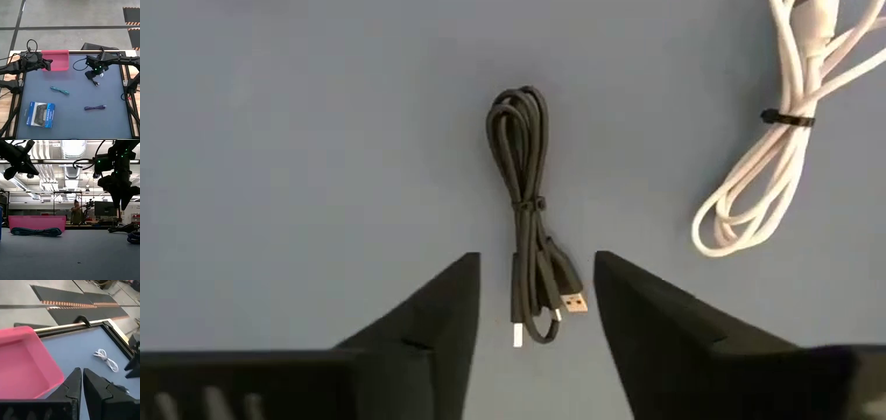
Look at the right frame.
Query: Give me the range from the camera to the point at 296,334. In inches, please. Digits only.
Result: 9.0
Query: From where this photo was taken, how far away is the point at 377,289? In inches, please. Digits only.
Result: 8.3
Query: between the point at 858,370 and the point at 496,212 which is further from camera
Result: point at 496,212
